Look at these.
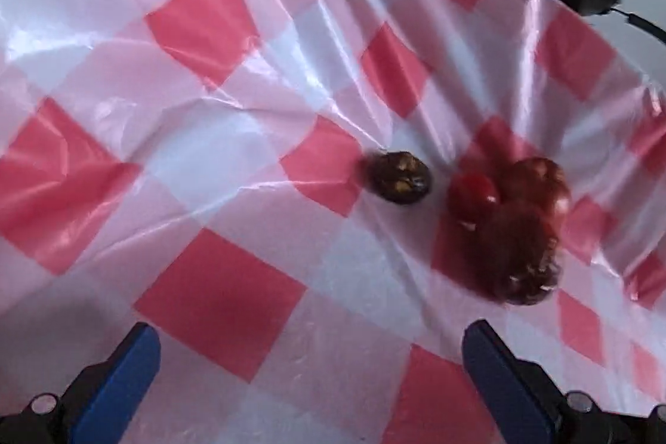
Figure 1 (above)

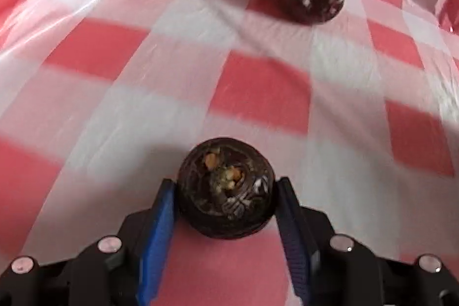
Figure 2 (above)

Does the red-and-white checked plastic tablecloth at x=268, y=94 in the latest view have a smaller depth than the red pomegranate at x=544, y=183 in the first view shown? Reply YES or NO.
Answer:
YES.
